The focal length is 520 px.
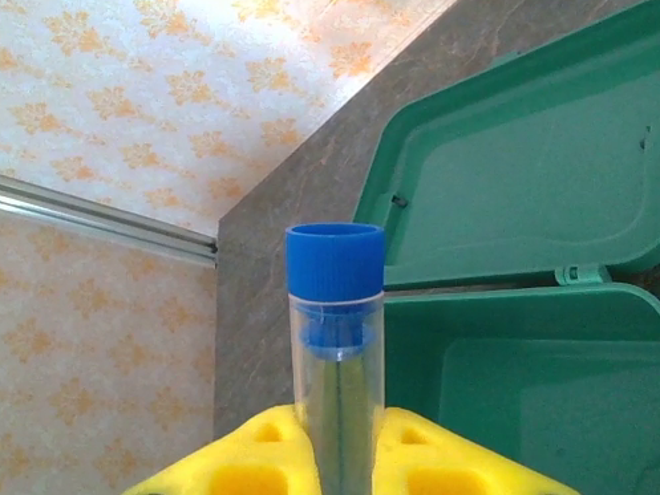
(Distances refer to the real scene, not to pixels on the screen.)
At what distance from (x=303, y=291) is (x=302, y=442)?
0.075 feet

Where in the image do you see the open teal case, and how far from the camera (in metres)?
[559,195], 0.279 metres

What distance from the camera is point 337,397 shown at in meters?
0.082

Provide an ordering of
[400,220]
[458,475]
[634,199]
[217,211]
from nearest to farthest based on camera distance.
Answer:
[458,475]
[634,199]
[400,220]
[217,211]

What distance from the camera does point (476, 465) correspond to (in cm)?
7.0

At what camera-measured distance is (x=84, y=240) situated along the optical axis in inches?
29.93

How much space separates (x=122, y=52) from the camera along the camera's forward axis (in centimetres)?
54.8

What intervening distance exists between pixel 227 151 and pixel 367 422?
2.116 ft

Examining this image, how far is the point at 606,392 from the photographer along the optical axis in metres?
0.308

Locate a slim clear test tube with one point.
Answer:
(336, 328)

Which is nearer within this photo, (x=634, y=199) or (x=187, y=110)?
(x=634, y=199)

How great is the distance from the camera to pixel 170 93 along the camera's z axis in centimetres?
60.1

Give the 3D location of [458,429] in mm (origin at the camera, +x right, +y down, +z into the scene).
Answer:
(96, 136, 384)

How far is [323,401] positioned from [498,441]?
31.8cm

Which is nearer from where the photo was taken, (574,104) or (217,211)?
(574,104)

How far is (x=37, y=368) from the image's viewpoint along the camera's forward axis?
65.3 cm

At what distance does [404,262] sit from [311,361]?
280 mm

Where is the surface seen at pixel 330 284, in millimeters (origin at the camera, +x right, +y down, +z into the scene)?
(0, 6, 79)

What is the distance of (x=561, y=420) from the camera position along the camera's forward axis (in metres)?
0.326
